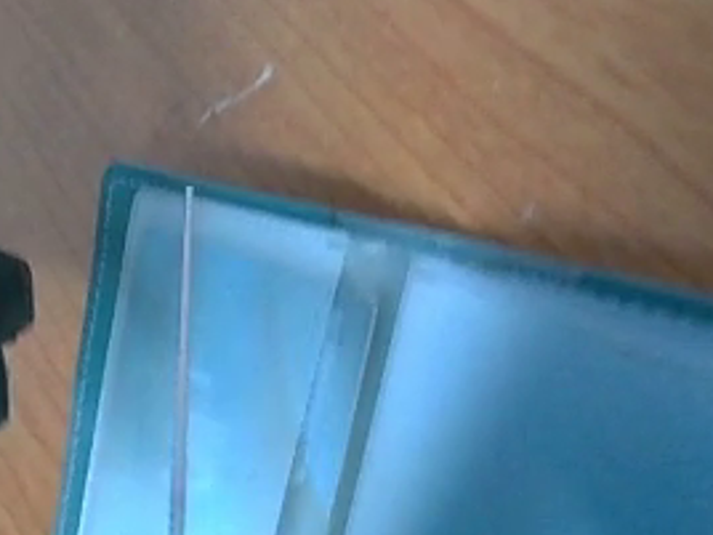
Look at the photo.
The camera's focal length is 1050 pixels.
spatial distance point column 357, row 288 to point column 17, row 509 (centimeters): 12
point column 498, row 174 z distance from camera (centimeters): 15
3D distance between point column 307, row 512 and point column 586, row 254 (centimeters): 5
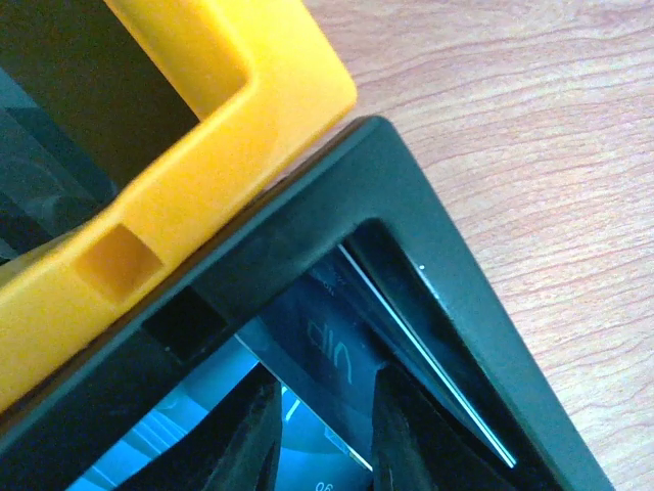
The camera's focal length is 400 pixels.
spatial distance point column 606, row 300 to point column 267, row 206 (centimeters): 20
point column 606, row 300 z distance from camera (centimeters): 19
3D distance between point column 76, row 81 and point column 68, row 456 (centimeters): 10
